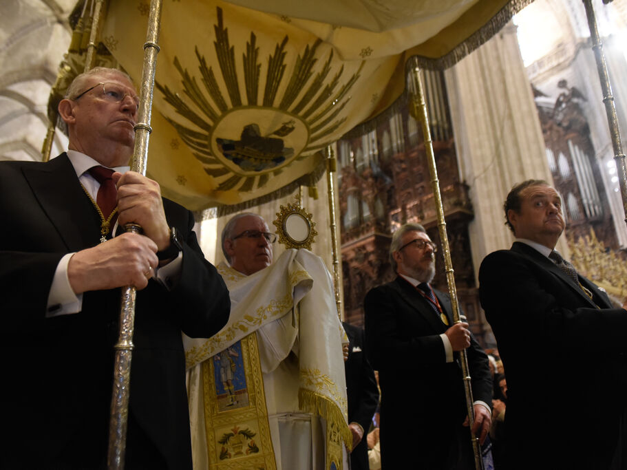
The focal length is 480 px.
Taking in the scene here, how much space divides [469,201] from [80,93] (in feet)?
29.1

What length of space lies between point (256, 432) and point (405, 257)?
1302 millimetres

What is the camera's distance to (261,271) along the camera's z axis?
220 cm

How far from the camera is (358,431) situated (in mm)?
2528

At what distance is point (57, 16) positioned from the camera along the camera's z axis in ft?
21.6

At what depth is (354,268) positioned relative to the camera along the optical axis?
11.6 meters

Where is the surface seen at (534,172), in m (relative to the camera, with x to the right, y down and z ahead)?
(3.66, -1.04, 8.08)

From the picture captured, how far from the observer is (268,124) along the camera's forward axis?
287 centimetres

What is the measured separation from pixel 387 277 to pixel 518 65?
507cm

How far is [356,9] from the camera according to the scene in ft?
7.13

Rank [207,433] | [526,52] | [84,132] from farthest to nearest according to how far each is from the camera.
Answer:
[526,52]
[207,433]
[84,132]

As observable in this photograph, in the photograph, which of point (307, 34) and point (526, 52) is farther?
point (526, 52)

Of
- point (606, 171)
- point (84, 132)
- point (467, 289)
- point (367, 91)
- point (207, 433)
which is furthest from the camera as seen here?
point (606, 171)

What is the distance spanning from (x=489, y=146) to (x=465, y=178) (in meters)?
0.85

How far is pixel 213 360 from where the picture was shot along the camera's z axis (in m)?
2.10

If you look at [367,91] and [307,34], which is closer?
[307,34]

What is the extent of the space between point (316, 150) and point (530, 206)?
1.50 meters

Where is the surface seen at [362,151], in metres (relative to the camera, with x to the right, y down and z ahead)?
(1.28, -2.19, 12.76)

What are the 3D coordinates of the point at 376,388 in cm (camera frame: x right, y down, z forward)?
(36, 88, 279)

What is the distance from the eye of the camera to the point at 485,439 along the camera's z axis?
222 cm

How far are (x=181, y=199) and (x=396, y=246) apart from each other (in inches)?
68.2

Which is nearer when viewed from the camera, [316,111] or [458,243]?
[316,111]

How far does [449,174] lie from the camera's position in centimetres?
1006
